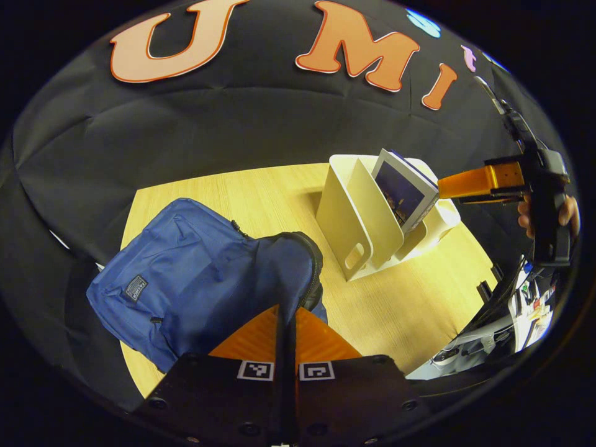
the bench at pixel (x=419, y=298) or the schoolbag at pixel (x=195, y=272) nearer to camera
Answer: The schoolbag is closest.
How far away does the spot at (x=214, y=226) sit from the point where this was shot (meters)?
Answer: I'd estimate 0.328 m.
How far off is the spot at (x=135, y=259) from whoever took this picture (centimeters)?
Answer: I'd estimate 24.0 cm.
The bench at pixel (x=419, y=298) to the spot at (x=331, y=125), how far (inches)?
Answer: approx 23.5 in
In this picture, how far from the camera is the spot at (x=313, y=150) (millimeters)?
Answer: 610 mm or so.
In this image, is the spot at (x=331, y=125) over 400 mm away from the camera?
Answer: yes
